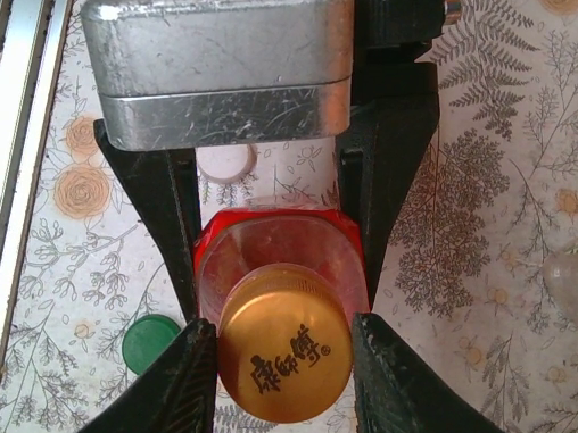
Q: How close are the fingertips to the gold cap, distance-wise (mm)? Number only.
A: 4
